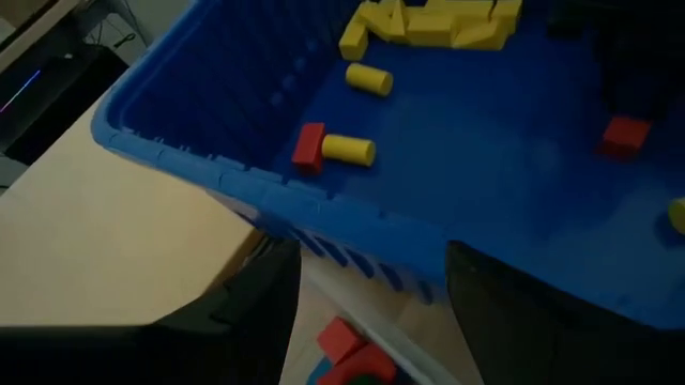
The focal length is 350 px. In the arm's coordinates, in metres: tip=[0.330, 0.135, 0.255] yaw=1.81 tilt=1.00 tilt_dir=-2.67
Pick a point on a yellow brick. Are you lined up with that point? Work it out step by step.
Yellow brick: pixel (353, 43)
Spot straight below the gripper: (453, 371)
Error right in the image ≈ -0.059 m
Error up in the image ≈ 0.413 m
Image right, in the arm's axes = (cos(yaw), sin(yaw)) = (cos(1.81), sin(1.81)) = (-0.237, 0.972)
Image up, in the arm's axes = (-sin(yaw), cos(yaw)) = (-0.972, -0.237)
Move = error right × image right + error up × image up = -0.059 × (-0.237, 0.972) + 0.413 × (-0.972, -0.237) = (-0.387, -0.155) m
New position = tip + move = (0.330, 0.135) + (-0.387, -0.155) = (-0.057, -0.020) m
Length of the move = √((-0.387)² + (-0.155)²) = 0.417 m
Lined up (within 0.02 m)? 0.417 ≥ 0.02, so no
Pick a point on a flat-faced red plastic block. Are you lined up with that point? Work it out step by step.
Flat-faced red plastic block: pixel (307, 158)
Spot straight below the gripper: (453, 371)
Error right in the image ≈ -0.130 m
Error up in the image ≈ 0.238 m
Image right, in the arm's axes = (cos(yaw), sin(yaw)) = (cos(1.81), sin(1.81)) = (-0.237, 0.972)
Image up, in the arm's axes = (-sin(yaw), cos(yaw)) = (-0.972, -0.237)
Move = error right × image right + error up × image up = -0.130 × (-0.237, 0.972) + 0.238 × (-0.972, -0.237) = (-0.201, -0.183) m
New position = tip + move = (0.330, 0.135) + (-0.201, -0.183) = (0.129, -0.048) m
Length of the move = √((-0.201)² + (-0.183)²) = 0.272 m
Lined up (within 0.02 m)? 0.272 ≥ 0.02, so no
